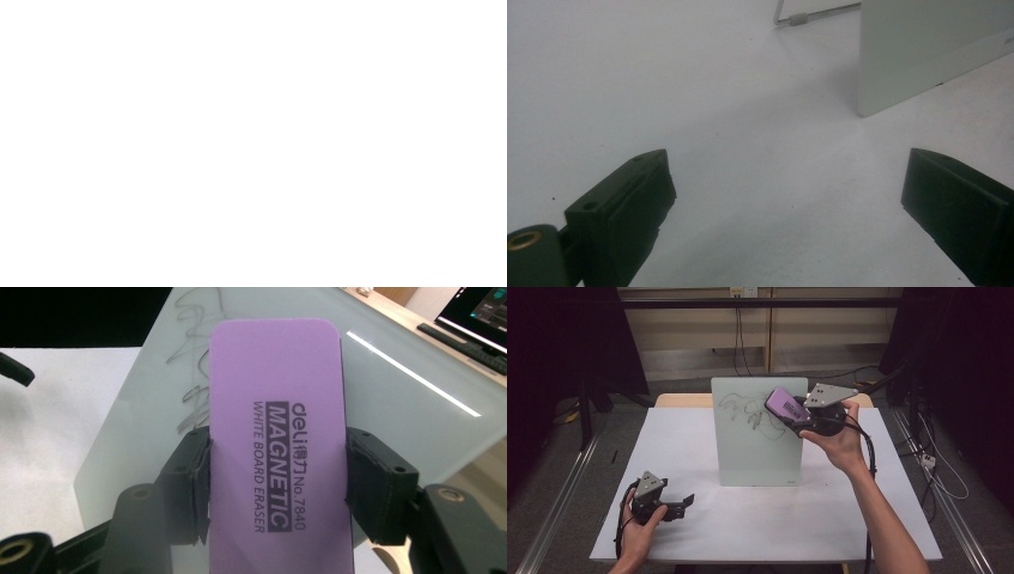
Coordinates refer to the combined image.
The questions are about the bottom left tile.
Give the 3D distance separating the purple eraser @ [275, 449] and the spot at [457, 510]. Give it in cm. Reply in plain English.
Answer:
Straight line: 5.2 cm.
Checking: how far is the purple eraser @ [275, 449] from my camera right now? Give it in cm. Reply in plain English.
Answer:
Close to 9.2 cm.
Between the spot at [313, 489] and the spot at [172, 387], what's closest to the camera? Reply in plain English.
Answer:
The spot at [313, 489], I think.
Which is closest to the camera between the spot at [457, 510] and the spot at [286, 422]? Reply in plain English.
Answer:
The spot at [457, 510] is closer.
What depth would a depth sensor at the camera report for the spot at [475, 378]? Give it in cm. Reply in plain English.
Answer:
Maybe 9.3 cm.
